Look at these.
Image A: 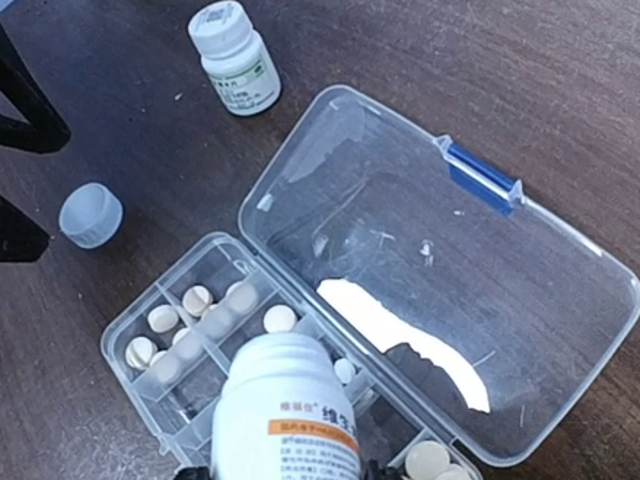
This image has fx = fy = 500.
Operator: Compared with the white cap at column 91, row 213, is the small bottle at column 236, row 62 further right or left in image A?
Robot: right
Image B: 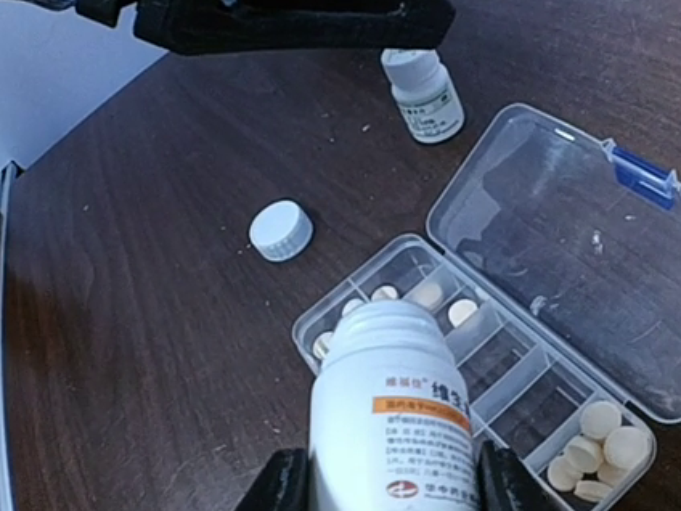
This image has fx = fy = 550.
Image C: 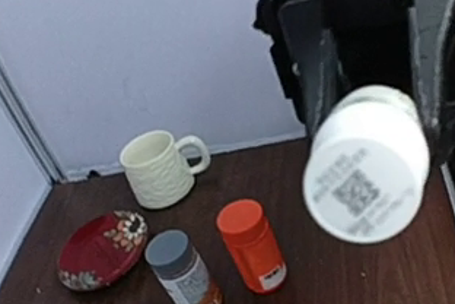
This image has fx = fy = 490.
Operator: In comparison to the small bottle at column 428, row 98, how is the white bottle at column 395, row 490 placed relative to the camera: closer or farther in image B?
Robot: closer
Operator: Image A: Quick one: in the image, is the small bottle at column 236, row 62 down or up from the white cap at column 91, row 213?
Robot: up
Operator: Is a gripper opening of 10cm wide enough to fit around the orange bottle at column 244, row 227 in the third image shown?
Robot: Yes.
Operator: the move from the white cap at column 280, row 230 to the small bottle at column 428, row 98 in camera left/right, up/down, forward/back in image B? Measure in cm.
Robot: right by 7.1 / up by 6.3 / back by 0.0
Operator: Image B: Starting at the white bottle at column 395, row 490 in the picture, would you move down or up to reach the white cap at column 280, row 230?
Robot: up
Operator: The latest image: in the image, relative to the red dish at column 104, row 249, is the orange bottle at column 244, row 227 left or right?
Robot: right
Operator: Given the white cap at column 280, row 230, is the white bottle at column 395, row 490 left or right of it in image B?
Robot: right
